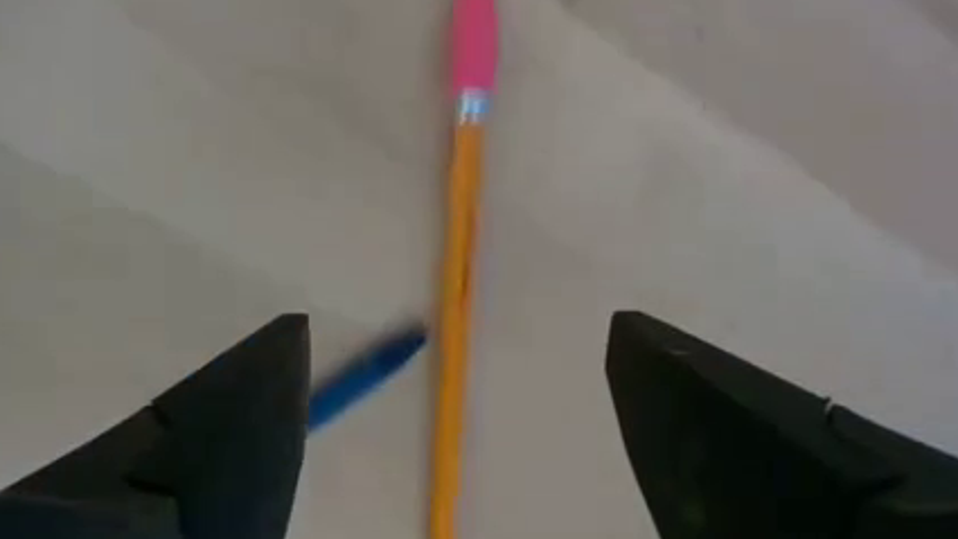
I need the approach-axis distance from the fingertips to the pink eraser seen at (474,5). Measure in cm. A rough figure will do. Format: JSON

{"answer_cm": 8}

How far is the pink eraser seen at (474,5) laterally from where the fingertips are? Measure in cm. A rough figure will do. Format: JSON Use signs: + is right.

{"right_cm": 1}

